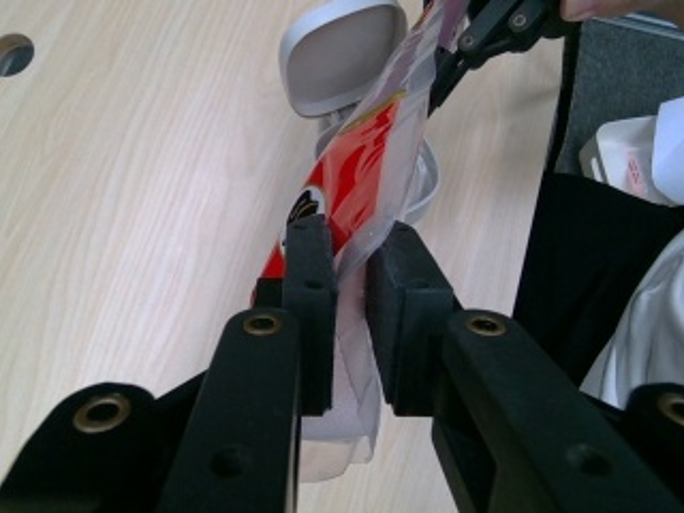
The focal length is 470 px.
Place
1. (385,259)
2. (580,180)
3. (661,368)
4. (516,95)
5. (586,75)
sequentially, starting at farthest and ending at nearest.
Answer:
1. (586,75)
2. (580,180)
3. (516,95)
4. (661,368)
5. (385,259)

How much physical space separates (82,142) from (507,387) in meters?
0.453

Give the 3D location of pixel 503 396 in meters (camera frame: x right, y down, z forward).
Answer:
(0.021, 0.018, 0.061)

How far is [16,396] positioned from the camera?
355 mm

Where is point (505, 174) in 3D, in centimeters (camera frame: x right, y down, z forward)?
(14.0, -7.1, 40.9)

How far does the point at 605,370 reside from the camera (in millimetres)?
409

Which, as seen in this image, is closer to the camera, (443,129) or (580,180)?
(443,129)

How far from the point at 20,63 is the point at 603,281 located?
0.611 metres

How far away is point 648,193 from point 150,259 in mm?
984

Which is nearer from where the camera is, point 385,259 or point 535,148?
point 385,259

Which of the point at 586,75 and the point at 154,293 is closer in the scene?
the point at 154,293

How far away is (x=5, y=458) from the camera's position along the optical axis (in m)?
0.343

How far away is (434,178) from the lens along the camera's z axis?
0.290m

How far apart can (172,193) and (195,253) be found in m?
0.060

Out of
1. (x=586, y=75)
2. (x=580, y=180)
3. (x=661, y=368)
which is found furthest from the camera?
(x=586, y=75)

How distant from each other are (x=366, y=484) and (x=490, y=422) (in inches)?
12.55

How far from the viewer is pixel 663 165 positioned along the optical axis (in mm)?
956

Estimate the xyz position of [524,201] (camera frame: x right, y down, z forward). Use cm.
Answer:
(15.4, -4.6, 40.2)

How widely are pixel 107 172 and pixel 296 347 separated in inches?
15.78

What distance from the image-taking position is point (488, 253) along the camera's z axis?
1.281 feet

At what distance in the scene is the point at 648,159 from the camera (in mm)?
992

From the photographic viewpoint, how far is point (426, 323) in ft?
0.278

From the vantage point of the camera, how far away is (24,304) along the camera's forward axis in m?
0.373
